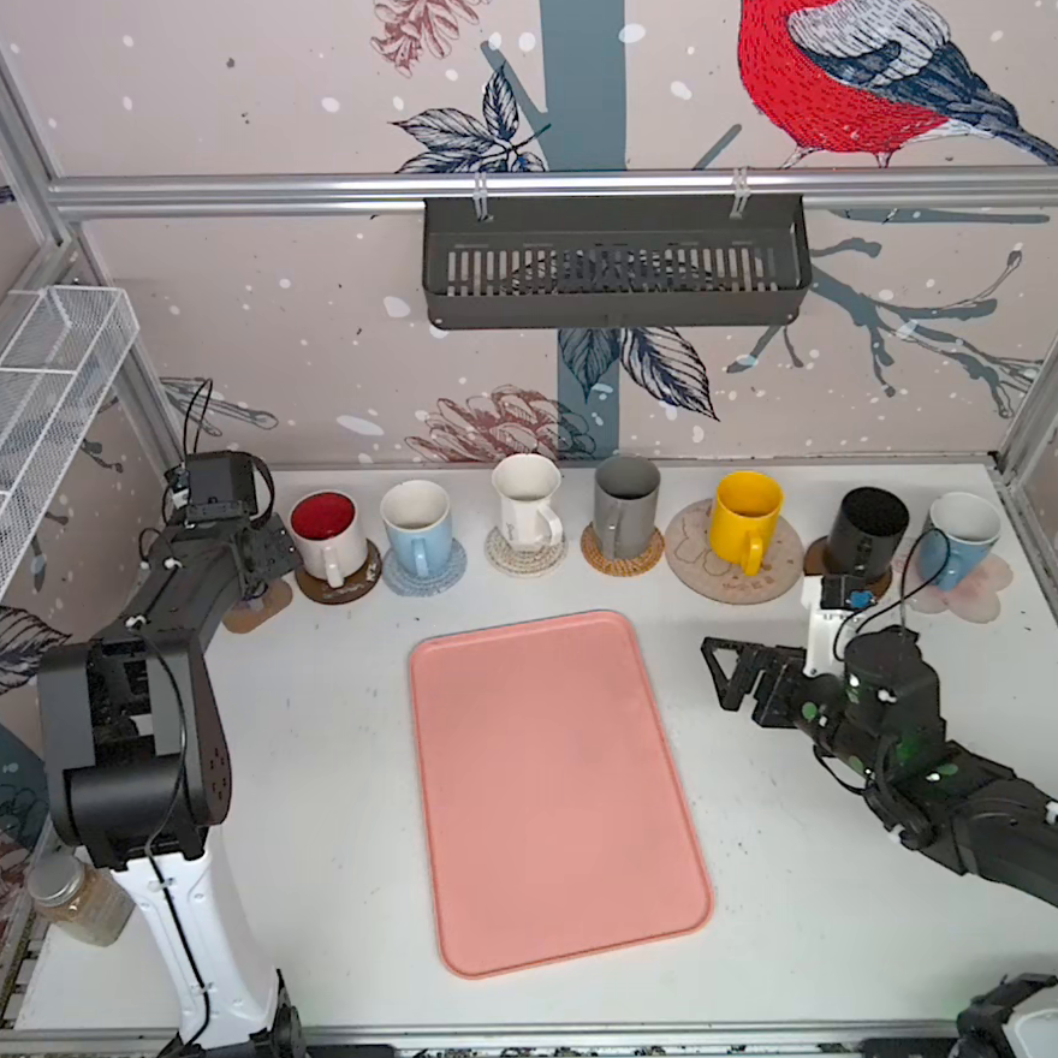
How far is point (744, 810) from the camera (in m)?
0.92
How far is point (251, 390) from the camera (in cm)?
118.0
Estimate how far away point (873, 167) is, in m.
0.96
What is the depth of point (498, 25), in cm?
85.5
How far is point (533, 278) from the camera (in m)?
1.08
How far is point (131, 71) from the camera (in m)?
0.86
